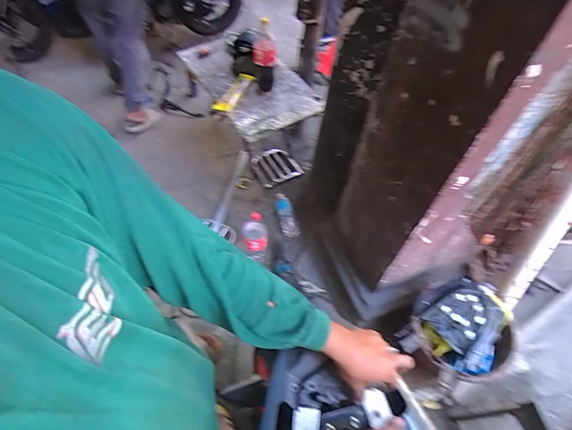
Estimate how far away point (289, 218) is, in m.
1.84
